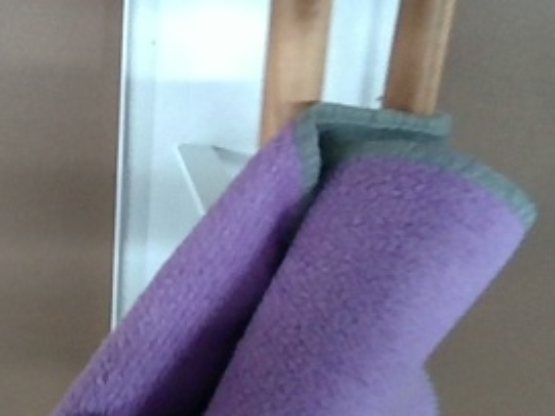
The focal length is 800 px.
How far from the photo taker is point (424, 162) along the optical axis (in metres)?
0.184

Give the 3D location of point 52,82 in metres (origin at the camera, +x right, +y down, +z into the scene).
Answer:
(-0.090, -0.050, 0.307)

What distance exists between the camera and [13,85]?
0.996ft

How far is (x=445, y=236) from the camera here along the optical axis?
18.0cm

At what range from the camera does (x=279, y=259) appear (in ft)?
0.593

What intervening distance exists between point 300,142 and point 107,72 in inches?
6.10

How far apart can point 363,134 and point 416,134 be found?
0.064 feet

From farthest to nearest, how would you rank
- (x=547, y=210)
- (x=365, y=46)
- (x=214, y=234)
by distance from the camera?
(x=547, y=210) → (x=365, y=46) → (x=214, y=234)

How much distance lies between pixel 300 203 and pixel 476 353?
24.3 cm

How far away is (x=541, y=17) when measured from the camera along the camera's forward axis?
1.117 feet

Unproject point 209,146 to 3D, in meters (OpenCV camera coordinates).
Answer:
(-0.028, -0.025, 0.327)

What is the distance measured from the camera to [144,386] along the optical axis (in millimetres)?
173

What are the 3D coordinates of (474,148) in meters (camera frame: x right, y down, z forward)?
(0.082, -0.026, 0.357)

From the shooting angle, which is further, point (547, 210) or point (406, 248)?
point (547, 210)

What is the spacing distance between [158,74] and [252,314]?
0.504 ft

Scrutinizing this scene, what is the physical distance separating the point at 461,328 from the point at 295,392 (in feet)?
0.759

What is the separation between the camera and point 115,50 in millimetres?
308

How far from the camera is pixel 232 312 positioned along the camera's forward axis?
18.2 cm

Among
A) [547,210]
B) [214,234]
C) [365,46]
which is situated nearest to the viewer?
[214,234]

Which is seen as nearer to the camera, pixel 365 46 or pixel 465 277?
pixel 465 277

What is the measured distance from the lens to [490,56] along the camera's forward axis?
34.2 centimetres

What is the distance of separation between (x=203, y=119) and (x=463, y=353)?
17.4cm
